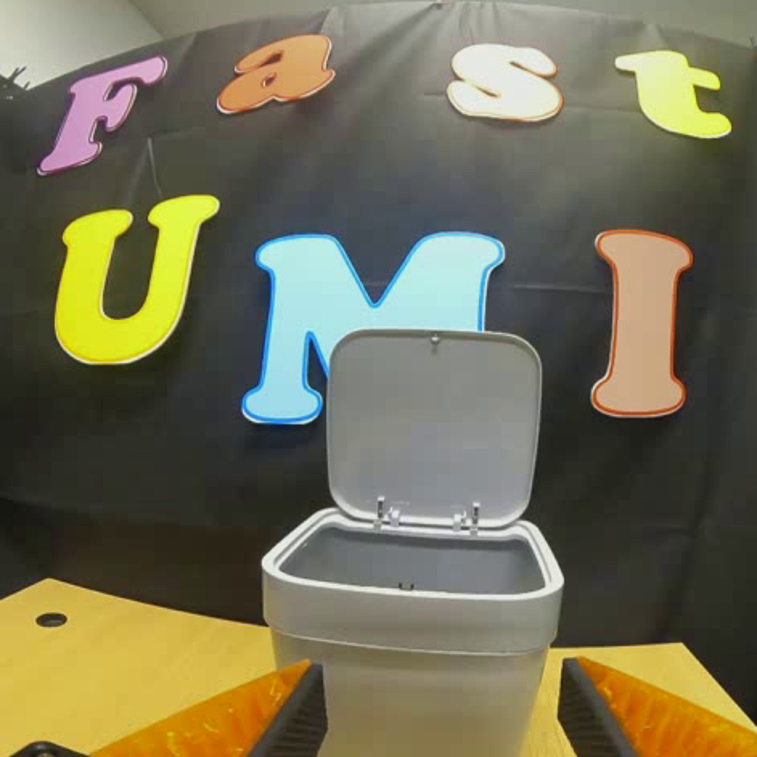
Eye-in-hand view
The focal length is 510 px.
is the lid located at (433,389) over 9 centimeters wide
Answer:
Yes
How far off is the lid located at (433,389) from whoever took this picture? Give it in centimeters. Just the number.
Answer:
45.8
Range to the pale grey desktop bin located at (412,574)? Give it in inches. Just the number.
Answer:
19.7
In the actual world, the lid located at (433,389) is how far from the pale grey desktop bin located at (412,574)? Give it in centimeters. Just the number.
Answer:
20.9
